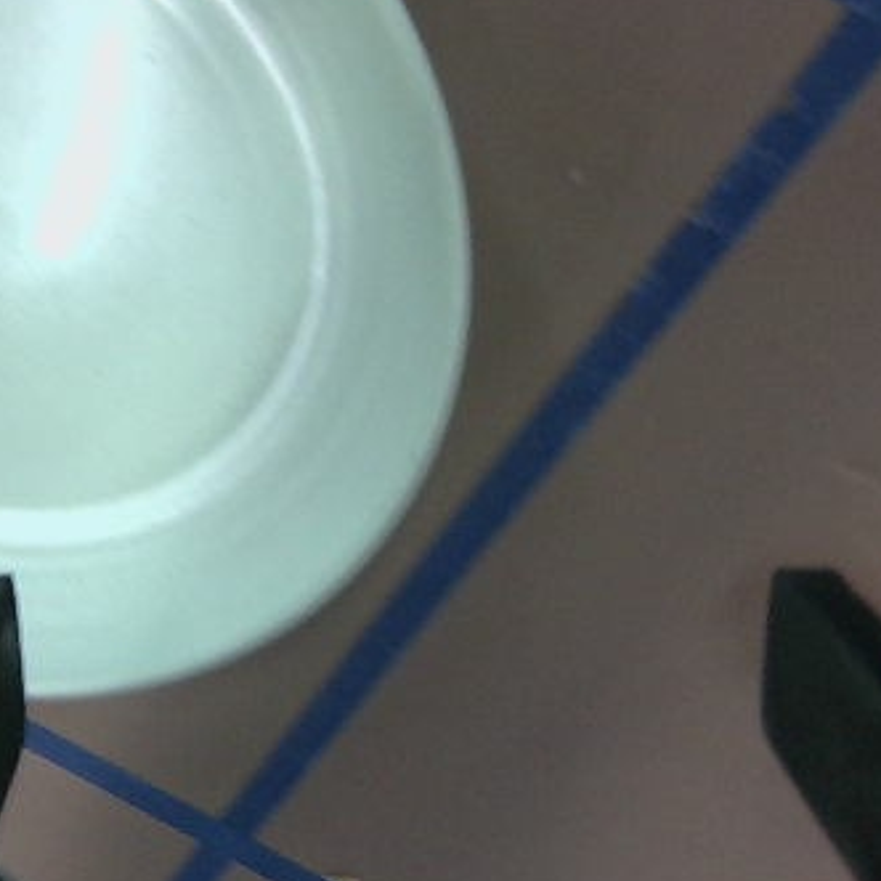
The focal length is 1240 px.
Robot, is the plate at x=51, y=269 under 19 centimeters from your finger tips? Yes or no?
yes
